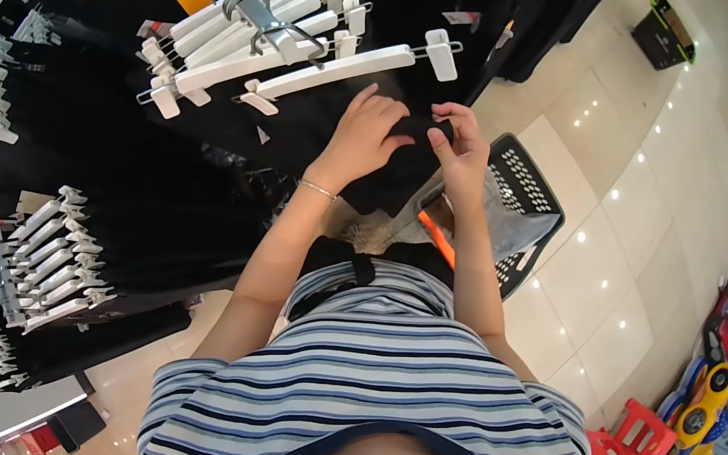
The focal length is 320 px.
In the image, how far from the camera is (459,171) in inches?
13.85

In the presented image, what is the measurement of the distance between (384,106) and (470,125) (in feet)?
0.354

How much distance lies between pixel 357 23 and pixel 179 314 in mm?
1481

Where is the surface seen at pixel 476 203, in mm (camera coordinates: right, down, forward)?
(137, -27, 372)

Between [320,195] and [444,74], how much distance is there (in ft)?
0.652

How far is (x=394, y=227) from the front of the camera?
1.517m

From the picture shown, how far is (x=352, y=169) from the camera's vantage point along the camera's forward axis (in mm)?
380

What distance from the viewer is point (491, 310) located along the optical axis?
40.6 centimetres

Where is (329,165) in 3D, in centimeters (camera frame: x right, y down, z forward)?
(-4.0, -7.4, 37.5)

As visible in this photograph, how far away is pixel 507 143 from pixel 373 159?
865 millimetres

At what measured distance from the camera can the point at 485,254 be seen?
1.294 feet

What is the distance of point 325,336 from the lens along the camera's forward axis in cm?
27.0

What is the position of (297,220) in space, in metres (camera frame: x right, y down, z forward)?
(-0.078, -0.008, 0.376)

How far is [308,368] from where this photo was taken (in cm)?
23.6

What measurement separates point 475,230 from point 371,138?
170mm

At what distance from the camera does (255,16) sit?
23.5 centimetres

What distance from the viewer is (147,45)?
32.7cm
